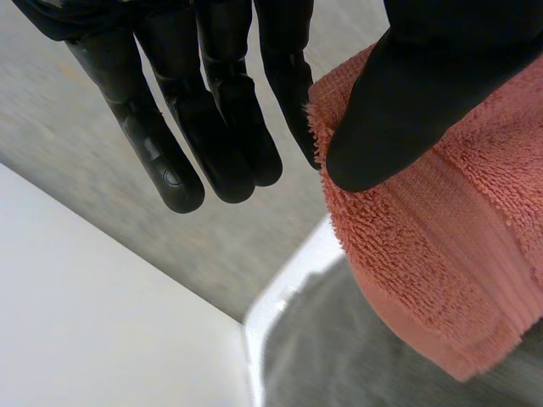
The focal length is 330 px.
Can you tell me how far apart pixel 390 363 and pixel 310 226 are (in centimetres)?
45.9

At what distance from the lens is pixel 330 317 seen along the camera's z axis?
45.0 centimetres

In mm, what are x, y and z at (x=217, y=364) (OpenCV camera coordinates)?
(-96, 278, 583)

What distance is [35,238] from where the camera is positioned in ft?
1.742

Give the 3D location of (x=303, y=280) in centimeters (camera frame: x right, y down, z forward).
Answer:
(6.1, 14.7, 66.2)

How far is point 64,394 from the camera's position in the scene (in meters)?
0.362

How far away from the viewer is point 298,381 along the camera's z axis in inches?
16.81

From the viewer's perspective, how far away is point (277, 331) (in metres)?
0.570

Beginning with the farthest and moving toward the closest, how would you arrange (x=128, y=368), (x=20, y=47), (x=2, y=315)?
(x=20, y=47) → (x=128, y=368) → (x=2, y=315)

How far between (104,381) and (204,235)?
1.211 ft

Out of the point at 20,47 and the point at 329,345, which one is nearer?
the point at 329,345

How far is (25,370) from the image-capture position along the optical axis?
0.355m

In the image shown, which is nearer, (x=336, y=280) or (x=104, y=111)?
(x=336, y=280)

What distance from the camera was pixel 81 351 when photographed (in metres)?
0.420

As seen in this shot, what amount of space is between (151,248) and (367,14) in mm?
684

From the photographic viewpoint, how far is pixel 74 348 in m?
0.416

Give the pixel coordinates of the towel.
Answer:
[442, 254]

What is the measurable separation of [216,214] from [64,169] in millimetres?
317
